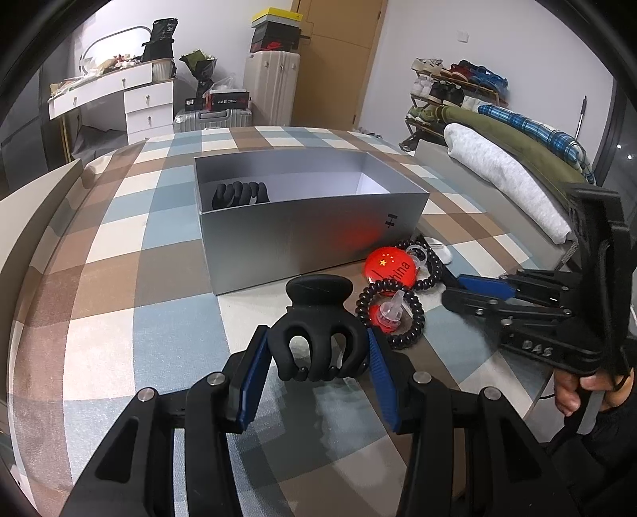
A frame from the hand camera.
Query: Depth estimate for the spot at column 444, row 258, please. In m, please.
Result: 0.233 metres
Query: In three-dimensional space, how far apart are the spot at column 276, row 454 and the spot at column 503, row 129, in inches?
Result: 21.0 inches
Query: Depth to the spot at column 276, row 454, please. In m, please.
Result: 0.095 metres
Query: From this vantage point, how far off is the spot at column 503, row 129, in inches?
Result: 11.4 inches
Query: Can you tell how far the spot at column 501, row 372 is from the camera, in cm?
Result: 14.6 centimetres
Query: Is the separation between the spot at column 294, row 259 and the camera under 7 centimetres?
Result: nope
